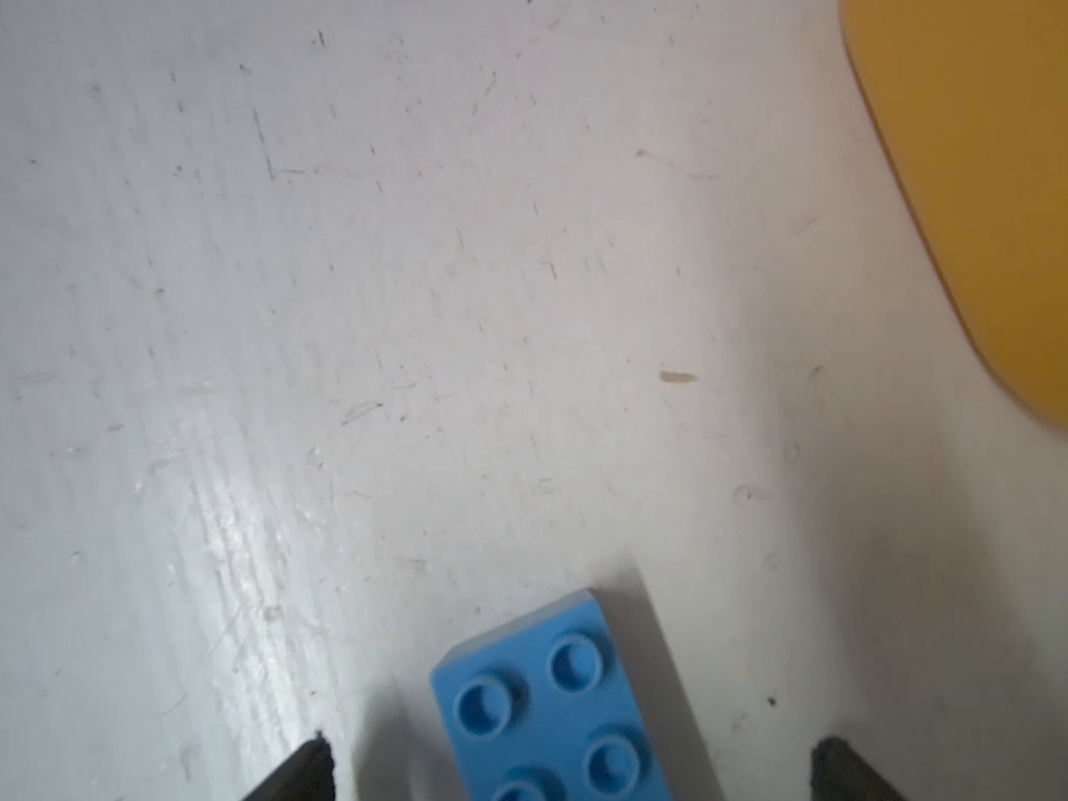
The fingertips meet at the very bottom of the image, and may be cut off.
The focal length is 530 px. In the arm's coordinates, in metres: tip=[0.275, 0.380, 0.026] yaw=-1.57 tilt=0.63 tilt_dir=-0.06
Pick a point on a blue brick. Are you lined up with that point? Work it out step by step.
Blue brick: at (565, 783)
Going straight down, the gripper lands at: (569, 765)
Gap right in the image: about -0.001 m
Gap up in the image: about -0.001 m
Image right, in the arm's axes = (cos(yaw), sin(yaw)) = (cos(-1.57), sin(-1.57)) = (0.001, -1.000)
Image up, in the arm's axes = (-sin(yaw), cos(yaw)) = (1.000, 0.001)
Move = gap right * image right + gap up * image up = -0.001 * (0.001, -1.000) + (-0.001) * (1.000, 0.001) = (-0.001, 0.001) m
Goal = tip + move = (0.275, 0.380) + (-0.001, 0.001) = (0.274, 0.381) m
Distance to move = sqrt((-0.001)^2 + 0.001^2) = 0.001 m
Lined up (within 0.02 m)? 0.001 < 0.02, so yes
